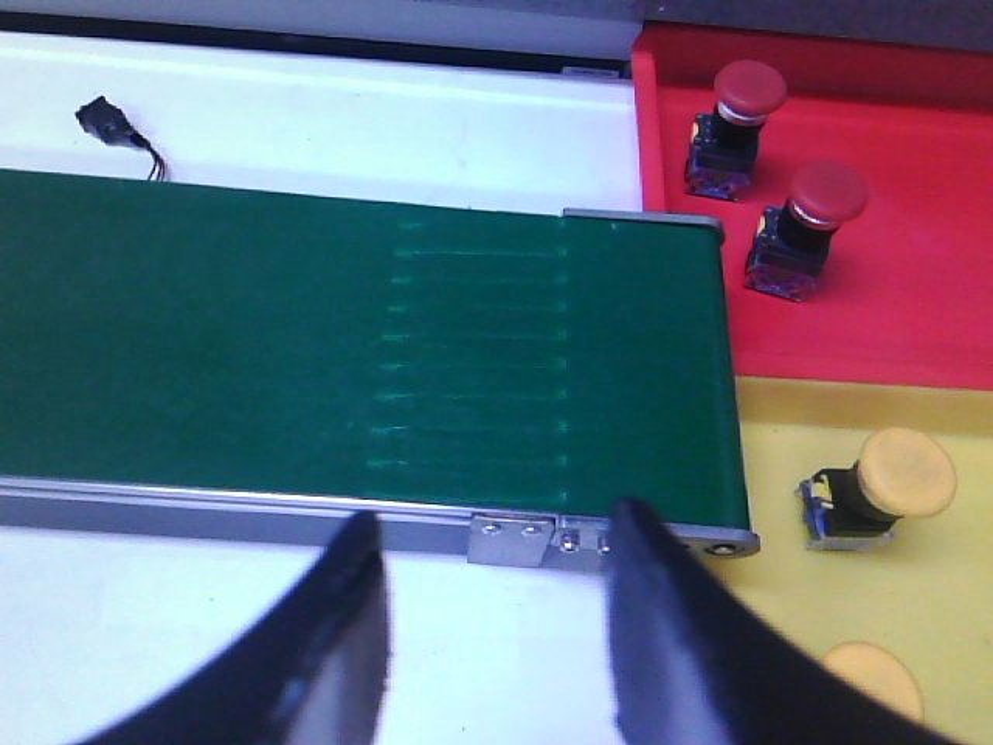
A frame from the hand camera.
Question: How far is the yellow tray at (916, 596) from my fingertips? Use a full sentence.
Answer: The yellow tray at (916, 596) sits 0.320 m from the gripper's fingertips.

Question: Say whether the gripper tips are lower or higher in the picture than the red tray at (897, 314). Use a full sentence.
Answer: The gripper tips are lower in the picture.

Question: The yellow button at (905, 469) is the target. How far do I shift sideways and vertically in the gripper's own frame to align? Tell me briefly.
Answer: It's 0.161 m right and 0.080 m down.

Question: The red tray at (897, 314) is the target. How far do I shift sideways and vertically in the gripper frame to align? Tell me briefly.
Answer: Go 0.223 m right and 0.060 m down.

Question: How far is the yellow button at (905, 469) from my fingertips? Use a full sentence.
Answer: The yellow button at (905, 469) sits 0.252 m from the gripper's fingertips.

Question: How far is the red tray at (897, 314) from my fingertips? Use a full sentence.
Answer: The red tray at (897, 314) sits 0.393 m from the gripper's fingertips.

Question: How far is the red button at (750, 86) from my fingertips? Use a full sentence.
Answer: The red button at (750, 86) sits 0.362 m from the gripper's fingertips.

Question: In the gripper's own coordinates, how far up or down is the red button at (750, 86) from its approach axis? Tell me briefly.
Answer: Move 0.061 m up.

